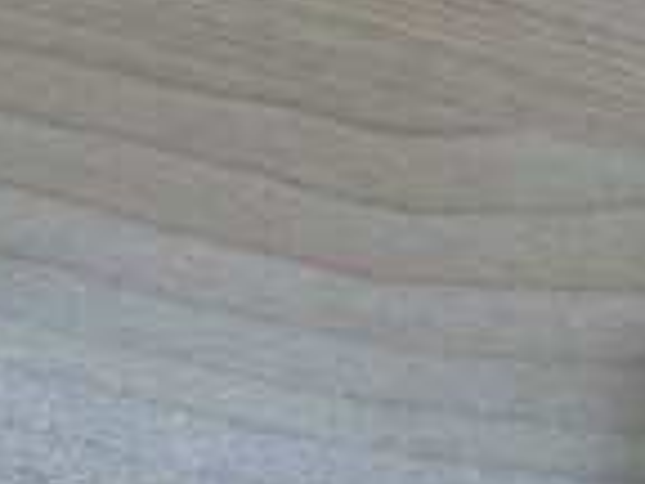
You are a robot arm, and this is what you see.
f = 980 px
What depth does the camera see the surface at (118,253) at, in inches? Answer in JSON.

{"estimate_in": 4.1}

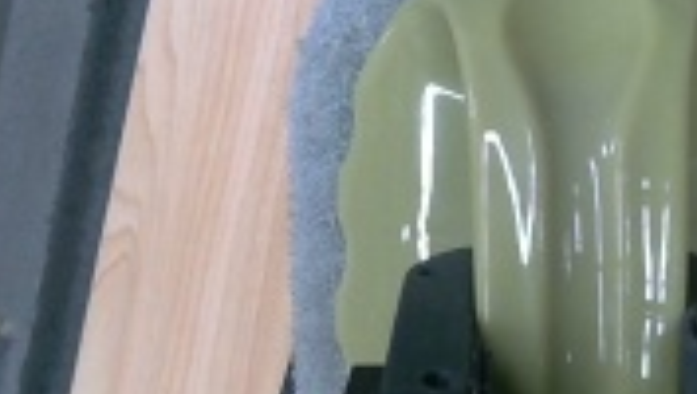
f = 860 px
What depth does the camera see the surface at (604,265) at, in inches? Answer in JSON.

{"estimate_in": 3.2}

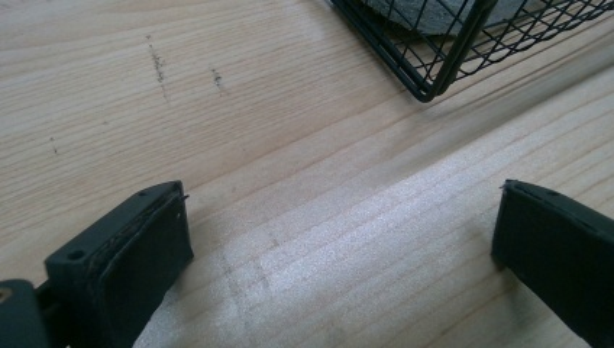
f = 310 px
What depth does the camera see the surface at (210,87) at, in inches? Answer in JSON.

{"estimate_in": 4.9}

